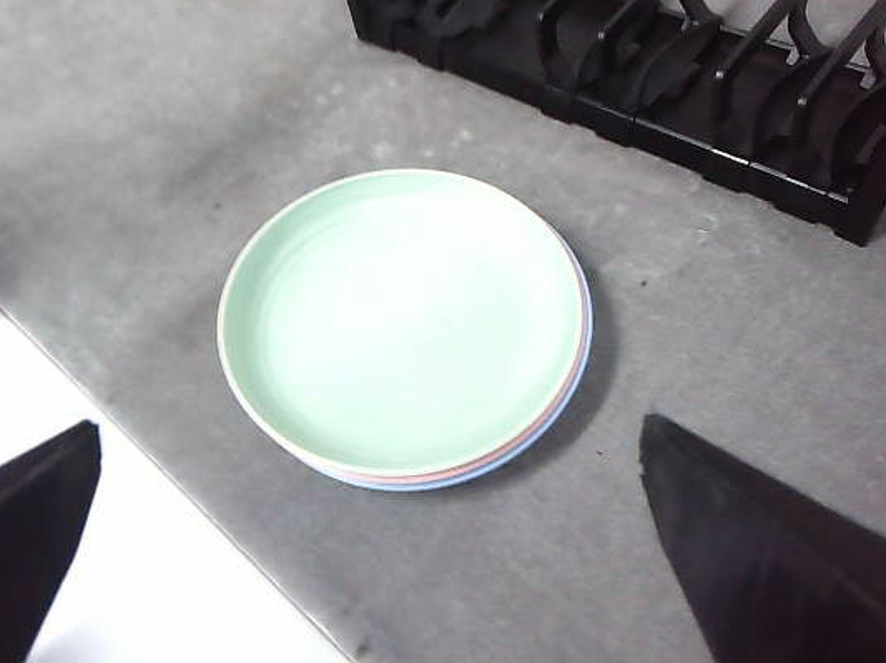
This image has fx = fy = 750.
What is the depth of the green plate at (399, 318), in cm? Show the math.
Real size ≈ 20.4 cm
Edge pixels: (218, 323), (584, 323)
Apparent size = 584 - 218 = 366 px
Distance = focal length · real size / apparent size = 750 · 20.4 / 366 = 41.8 cm
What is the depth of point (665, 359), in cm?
40.1
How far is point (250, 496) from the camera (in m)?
0.410
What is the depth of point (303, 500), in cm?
40.1
